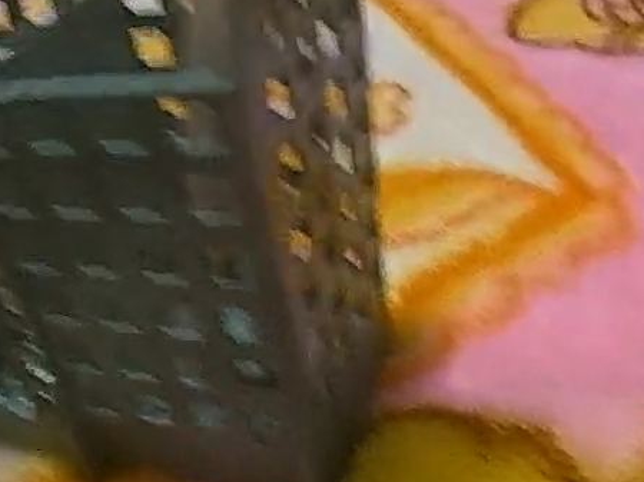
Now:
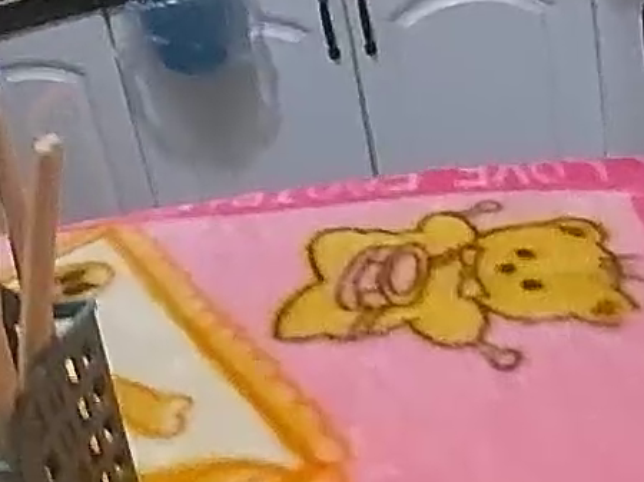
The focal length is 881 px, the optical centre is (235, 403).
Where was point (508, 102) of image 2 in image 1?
out of view
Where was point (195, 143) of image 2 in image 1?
out of view
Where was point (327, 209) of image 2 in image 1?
out of view
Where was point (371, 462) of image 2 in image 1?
out of view
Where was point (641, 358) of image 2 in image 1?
out of view
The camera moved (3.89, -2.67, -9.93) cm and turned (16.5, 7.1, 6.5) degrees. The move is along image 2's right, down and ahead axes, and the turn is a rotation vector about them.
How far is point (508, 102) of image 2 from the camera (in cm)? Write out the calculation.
Same point in image 1: out of view, so can't triangulate
Estimated depth ≈ 136.6 cm
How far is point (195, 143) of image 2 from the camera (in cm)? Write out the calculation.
Same point in image 1: out of view, so can't triangulate
Estimated depth ≈ 152.9 cm
